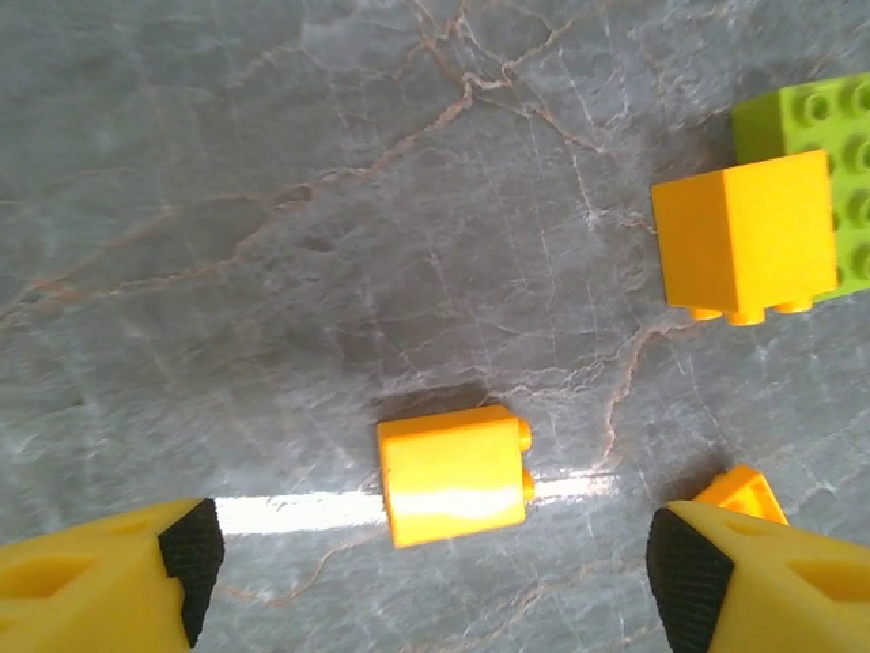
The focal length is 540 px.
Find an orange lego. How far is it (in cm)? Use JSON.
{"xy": [457, 479], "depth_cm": 14.7}
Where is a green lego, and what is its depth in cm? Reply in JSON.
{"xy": [817, 114], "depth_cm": 15.2}
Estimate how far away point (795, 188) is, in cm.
14.0
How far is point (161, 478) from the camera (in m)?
0.146
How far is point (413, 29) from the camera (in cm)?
14.6
